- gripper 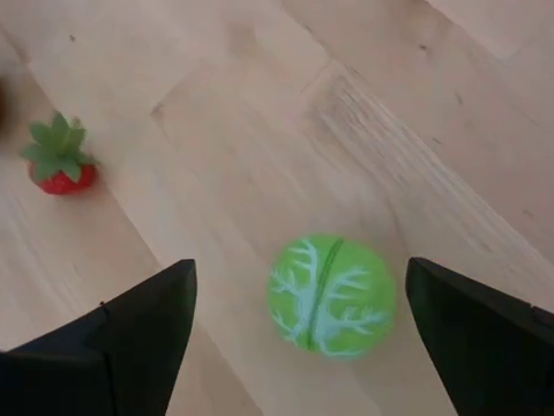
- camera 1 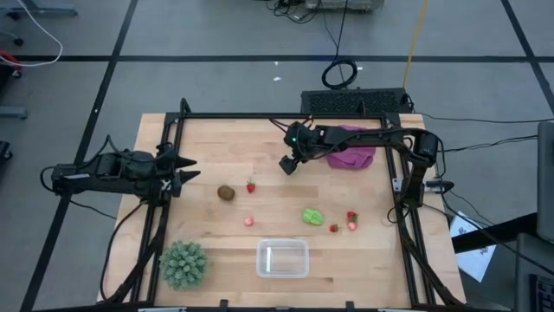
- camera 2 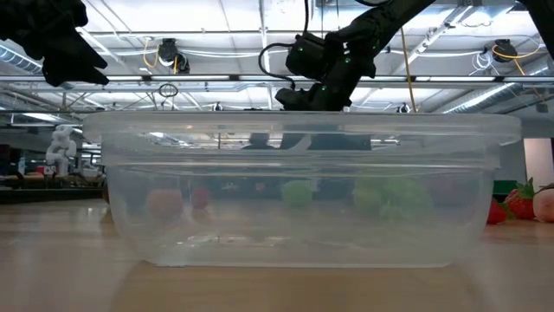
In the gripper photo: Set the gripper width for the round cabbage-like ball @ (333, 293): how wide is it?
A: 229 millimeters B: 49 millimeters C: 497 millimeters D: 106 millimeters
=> B
